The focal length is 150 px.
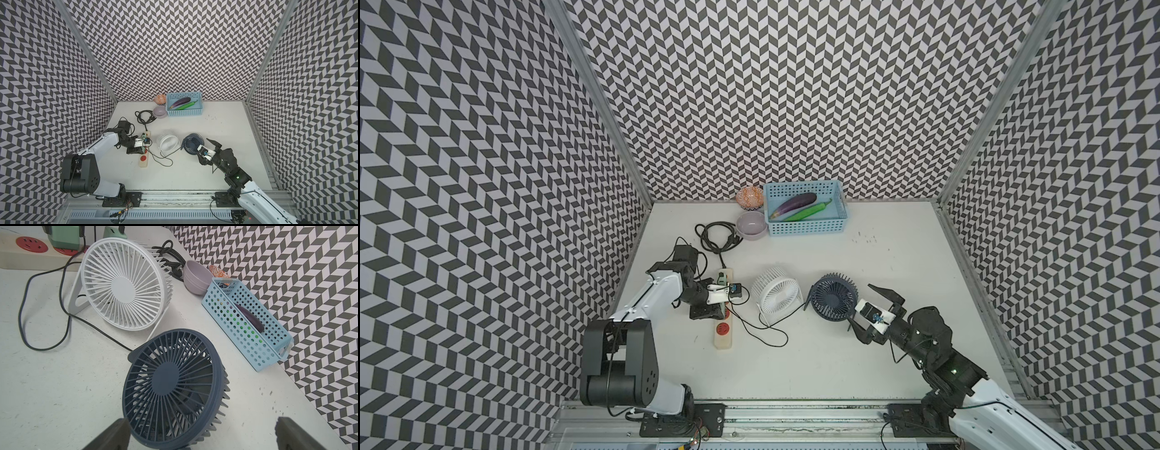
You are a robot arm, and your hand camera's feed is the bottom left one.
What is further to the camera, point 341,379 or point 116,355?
point 341,379

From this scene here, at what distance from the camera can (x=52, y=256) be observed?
0.948ft

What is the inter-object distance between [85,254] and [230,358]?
368mm

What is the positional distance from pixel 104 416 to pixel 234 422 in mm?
234

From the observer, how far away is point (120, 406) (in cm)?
22.5

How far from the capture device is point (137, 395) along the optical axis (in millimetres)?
168

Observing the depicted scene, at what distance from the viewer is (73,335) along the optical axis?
0.839 feet

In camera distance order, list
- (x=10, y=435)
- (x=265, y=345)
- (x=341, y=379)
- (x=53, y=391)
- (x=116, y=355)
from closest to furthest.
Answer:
(x=10, y=435), (x=53, y=391), (x=116, y=355), (x=265, y=345), (x=341, y=379)

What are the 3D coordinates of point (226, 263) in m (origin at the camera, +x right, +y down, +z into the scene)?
(0.197, -0.285, 0.602)

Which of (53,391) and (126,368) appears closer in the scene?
(53,391)

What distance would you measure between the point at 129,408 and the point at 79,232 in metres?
0.318

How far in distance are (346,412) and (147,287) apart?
63.9 cm

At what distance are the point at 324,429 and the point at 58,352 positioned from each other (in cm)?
68.1

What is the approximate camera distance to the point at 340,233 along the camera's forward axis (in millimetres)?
363

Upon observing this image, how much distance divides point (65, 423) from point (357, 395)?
673mm

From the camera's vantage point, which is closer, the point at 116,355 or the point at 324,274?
the point at 116,355

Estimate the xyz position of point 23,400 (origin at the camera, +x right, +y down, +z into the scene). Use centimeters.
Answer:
(-17.3, 6.4, 18.8)

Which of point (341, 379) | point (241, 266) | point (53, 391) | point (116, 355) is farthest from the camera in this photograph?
point (241, 266)

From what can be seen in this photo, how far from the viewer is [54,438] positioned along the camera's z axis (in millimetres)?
179

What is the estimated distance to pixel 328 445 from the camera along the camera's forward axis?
39.6cm

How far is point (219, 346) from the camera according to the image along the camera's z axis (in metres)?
0.416

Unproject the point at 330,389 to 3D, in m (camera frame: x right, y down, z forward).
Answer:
(0.467, 0.149, 0.434)

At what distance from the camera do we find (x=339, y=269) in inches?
14.80
